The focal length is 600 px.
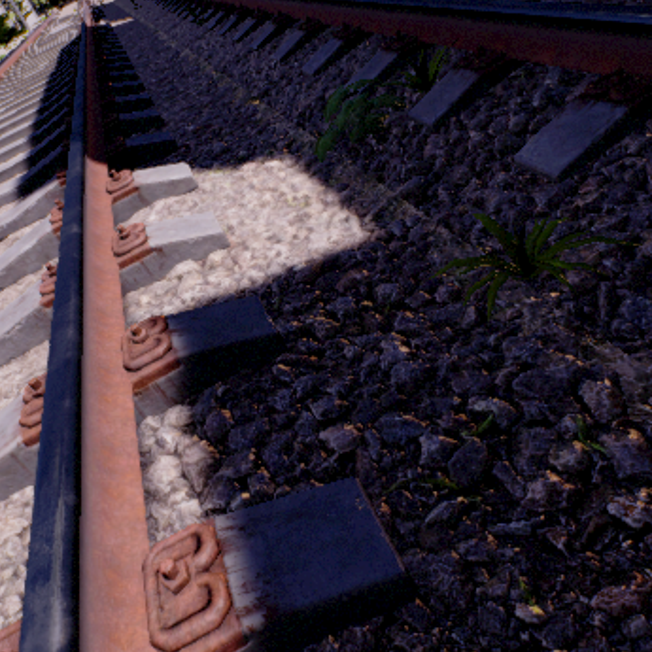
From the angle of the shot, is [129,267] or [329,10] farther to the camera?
[329,10]

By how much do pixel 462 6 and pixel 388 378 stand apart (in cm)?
199

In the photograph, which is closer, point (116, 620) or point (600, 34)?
point (116, 620)

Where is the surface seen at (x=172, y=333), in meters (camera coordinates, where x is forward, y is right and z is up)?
(1.64, -0.42, -0.02)

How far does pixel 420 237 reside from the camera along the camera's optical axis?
6.58ft

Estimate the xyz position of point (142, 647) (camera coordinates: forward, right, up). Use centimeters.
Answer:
(94, -28, -49)

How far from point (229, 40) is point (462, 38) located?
3818 millimetres

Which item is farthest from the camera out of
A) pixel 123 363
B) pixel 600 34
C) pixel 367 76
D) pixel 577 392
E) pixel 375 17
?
pixel 375 17

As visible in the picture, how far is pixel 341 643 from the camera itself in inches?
39.1

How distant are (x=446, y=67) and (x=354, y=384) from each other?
1.97 m

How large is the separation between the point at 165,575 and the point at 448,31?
2763 millimetres

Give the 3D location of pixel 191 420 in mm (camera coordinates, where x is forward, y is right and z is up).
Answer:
(1555, -349, -240)

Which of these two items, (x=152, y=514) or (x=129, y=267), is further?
(x=129, y=267)

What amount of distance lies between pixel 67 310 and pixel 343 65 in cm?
268

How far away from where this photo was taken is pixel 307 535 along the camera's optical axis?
1.06 metres

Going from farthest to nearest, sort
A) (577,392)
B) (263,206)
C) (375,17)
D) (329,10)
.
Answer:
(329,10)
(375,17)
(263,206)
(577,392)

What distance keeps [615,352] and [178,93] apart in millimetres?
4552

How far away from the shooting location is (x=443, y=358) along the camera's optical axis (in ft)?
4.94

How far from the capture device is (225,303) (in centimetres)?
177

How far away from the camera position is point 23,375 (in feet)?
6.79

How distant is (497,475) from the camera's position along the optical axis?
1.22 meters

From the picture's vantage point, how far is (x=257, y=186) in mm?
2734

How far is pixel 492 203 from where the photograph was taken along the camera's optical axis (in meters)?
1.96
